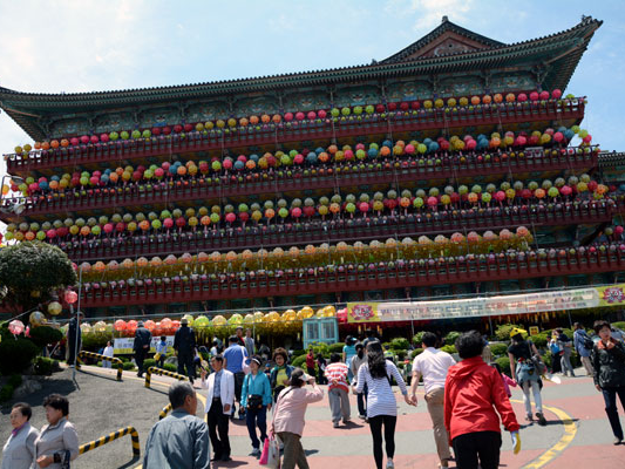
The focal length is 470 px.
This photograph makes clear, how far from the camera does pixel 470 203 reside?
32.5 meters

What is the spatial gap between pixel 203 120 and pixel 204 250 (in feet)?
38.0

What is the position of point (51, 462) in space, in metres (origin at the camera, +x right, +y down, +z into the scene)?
(-2.97, 2.59, 5.34)

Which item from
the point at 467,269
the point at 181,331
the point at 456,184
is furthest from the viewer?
the point at 456,184

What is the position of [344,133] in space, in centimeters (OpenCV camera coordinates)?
(231, -739, 3404)

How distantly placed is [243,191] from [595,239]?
25351mm

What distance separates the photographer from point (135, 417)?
35.3 feet

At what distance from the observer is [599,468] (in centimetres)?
599

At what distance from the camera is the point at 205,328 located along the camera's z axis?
861 inches

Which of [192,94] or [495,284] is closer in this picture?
[495,284]

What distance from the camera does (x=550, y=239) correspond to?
32.7 meters

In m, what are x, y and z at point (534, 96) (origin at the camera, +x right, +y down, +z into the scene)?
(16.14, -10.03, 33.92)

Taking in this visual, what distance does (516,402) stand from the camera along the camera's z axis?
435 inches

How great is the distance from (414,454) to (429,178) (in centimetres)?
2695

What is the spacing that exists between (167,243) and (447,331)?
19.6m

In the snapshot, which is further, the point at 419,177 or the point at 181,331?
the point at 419,177

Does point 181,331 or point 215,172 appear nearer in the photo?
point 181,331

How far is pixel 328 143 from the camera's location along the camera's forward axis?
3555cm

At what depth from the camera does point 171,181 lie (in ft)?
114

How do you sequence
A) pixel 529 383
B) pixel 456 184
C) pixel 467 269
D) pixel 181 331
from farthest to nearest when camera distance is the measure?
pixel 456 184
pixel 467 269
pixel 181 331
pixel 529 383

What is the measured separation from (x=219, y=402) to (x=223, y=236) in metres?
24.9

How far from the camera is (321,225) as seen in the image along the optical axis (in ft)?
103

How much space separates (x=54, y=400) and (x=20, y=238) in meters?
33.6
